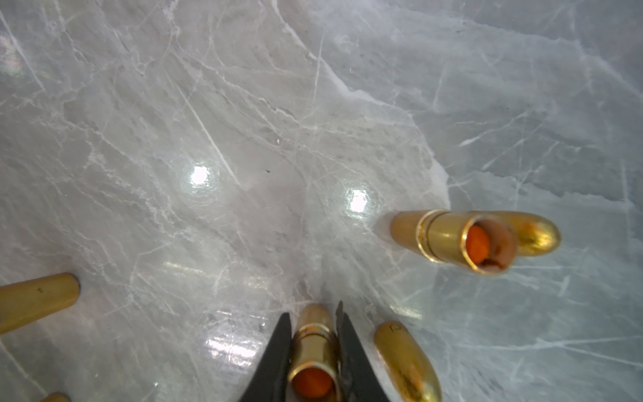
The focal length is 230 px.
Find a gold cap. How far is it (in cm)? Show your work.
Location: (409, 369)
Edges: (388, 375), (425, 355)
Apparent size = √((425 - 388)² + (375 - 355)²) = 42 px
Physical size ≈ 1.8 cm
Distance = focal length · physical size / apparent size = 230 · 1.8 / 42 = 9.9 cm
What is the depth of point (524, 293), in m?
0.119
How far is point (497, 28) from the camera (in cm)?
12.8
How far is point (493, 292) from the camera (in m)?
0.119
